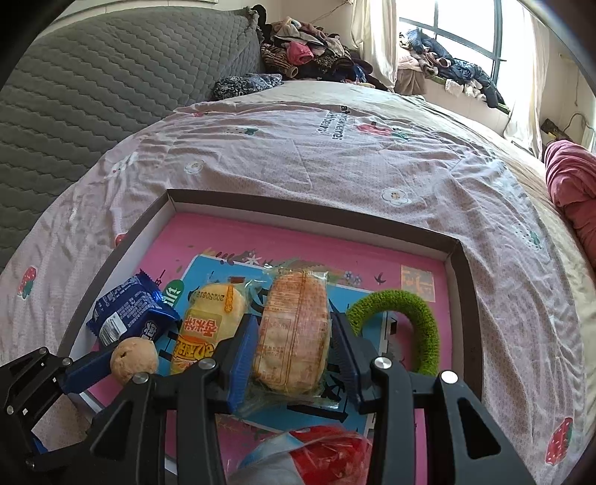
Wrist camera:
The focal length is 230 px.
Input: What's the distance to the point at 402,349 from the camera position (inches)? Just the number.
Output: 5.6
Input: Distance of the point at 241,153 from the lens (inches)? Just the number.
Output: 12.1
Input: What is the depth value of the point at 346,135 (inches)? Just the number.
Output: 14.2
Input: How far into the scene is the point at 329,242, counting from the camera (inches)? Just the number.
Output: 7.9
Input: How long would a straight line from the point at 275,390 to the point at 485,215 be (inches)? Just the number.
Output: 12.1
